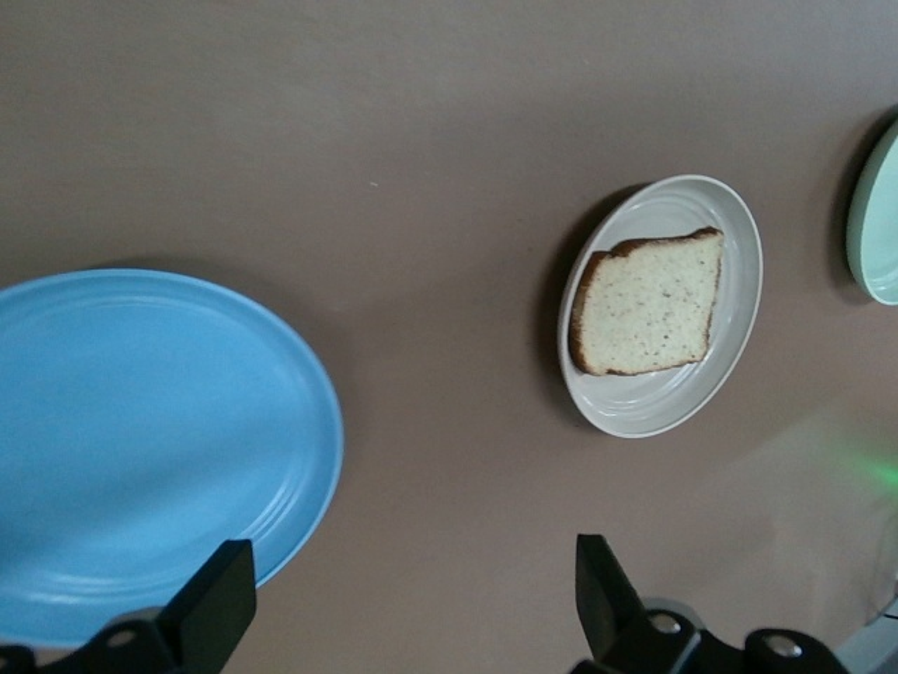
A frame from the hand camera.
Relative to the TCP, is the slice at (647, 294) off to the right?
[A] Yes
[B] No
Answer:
A
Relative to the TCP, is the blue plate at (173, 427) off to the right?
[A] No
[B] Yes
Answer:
A
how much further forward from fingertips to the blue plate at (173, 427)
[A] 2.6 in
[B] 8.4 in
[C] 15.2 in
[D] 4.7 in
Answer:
D
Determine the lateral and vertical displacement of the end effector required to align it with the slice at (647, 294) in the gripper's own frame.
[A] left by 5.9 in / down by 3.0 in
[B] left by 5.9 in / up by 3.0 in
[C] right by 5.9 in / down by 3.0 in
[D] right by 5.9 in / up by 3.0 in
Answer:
D
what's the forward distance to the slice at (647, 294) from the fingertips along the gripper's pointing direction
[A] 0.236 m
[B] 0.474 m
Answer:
A
